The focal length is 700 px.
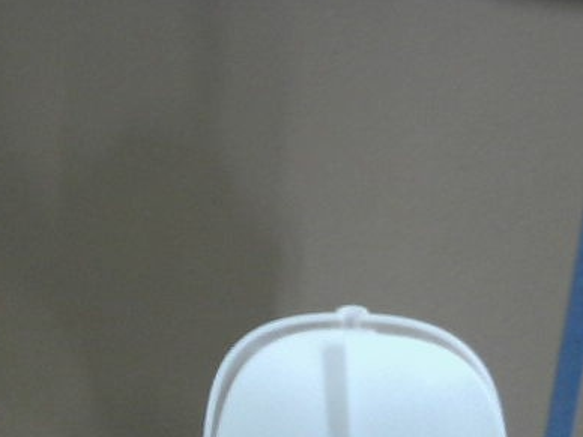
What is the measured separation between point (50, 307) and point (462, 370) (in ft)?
0.380

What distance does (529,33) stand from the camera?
0.704 feet

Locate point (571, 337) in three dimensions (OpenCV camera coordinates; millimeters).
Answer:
(92, 39, 230)

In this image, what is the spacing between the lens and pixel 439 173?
21.5 cm

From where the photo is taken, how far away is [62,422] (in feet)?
0.670

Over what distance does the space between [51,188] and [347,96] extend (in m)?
0.089

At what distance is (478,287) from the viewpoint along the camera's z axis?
0.729 feet

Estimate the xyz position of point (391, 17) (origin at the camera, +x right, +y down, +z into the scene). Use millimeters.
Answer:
(30, -60, 206)

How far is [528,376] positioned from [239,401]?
0.125 m

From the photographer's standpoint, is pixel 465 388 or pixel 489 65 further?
pixel 489 65

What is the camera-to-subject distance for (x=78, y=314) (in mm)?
201

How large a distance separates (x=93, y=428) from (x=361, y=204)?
0.339 feet

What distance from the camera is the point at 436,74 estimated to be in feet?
0.693

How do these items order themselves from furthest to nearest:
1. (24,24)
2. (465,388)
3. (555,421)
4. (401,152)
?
(555,421) → (401,152) → (24,24) → (465,388)

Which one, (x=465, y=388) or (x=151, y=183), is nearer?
(x=465, y=388)

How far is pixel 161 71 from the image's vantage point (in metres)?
0.197

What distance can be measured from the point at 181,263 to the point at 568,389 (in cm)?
13.5

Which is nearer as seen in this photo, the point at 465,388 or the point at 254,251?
the point at 465,388

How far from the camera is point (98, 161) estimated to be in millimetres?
197

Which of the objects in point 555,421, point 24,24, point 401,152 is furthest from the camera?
point 555,421

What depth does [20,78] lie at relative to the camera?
0.622ft

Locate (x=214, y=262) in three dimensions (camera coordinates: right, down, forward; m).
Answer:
(-0.023, 0.013, 0.206)

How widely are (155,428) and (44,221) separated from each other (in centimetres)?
7.0
